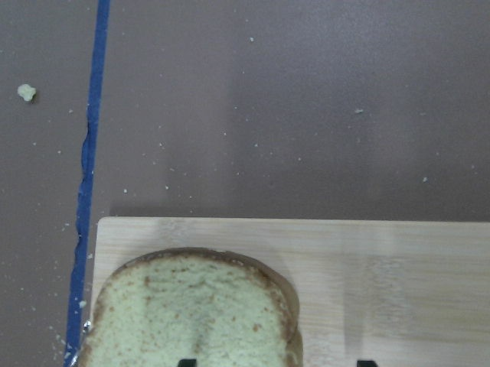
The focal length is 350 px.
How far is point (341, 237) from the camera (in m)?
0.179
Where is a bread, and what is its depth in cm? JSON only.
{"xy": [218, 309], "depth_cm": 16.6}
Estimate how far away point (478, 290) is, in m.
0.163
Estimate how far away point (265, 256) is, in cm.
18.6
